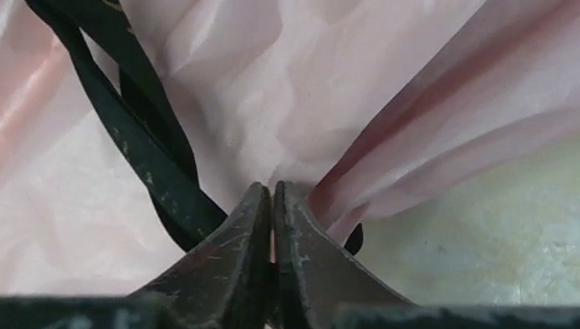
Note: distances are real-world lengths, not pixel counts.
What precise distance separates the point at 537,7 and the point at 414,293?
9.6 cm

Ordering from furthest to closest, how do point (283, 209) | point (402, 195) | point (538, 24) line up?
1. point (402, 195)
2. point (538, 24)
3. point (283, 209)

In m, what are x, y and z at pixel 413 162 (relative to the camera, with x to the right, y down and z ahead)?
(0.035, -0.001, 0.155)

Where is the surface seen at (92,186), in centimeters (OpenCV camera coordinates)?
(-6.5, 0.7, 18.1)

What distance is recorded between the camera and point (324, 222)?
164mm

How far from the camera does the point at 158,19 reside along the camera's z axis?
17.0cm

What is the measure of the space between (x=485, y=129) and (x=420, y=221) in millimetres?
44

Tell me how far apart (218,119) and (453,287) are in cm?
9.2

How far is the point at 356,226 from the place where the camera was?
0.175 metres

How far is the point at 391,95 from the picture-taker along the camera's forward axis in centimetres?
14.4

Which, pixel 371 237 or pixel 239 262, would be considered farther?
pixel 371 237

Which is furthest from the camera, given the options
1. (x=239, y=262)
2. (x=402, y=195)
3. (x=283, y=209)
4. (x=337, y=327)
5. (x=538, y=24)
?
(x=402, y=195)

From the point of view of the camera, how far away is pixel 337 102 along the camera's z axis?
15.0cm

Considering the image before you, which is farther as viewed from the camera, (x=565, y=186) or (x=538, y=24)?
(x=565, y=186)

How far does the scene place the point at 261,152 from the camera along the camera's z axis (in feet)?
0.524

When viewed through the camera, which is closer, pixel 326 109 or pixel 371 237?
pixel 326 109

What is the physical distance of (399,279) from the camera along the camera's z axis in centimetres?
18.4

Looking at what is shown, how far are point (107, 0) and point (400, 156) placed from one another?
0.094 meters

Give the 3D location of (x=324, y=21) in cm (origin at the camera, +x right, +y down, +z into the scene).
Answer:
(0.9, -3.9, 14.8)

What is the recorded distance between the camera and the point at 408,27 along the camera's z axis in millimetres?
139

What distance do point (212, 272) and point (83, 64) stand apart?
0.098 meters

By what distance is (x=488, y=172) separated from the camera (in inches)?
6.82

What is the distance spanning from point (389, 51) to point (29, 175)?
0.125 m
